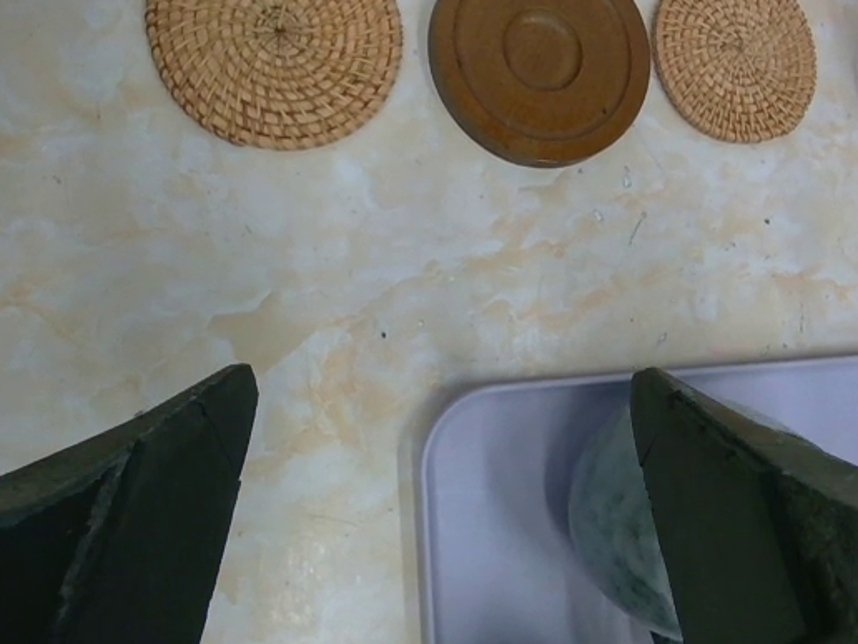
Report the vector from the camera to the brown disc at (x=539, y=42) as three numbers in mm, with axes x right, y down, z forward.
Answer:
(47, -121, 304)
